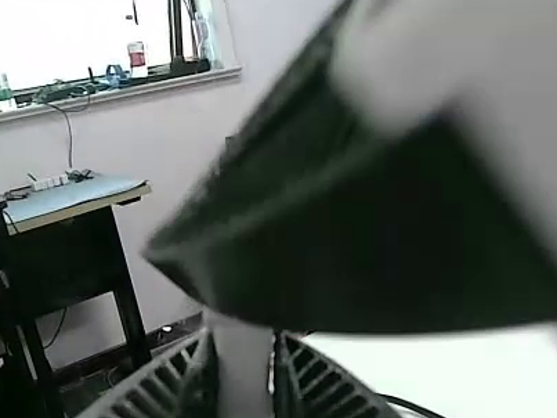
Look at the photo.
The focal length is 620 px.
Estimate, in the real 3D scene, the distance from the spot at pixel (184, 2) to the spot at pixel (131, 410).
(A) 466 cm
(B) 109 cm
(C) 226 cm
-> C
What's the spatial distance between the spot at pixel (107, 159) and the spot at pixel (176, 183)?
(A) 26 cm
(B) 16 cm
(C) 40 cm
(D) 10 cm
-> A
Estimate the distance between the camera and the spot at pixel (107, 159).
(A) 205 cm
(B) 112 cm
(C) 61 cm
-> A
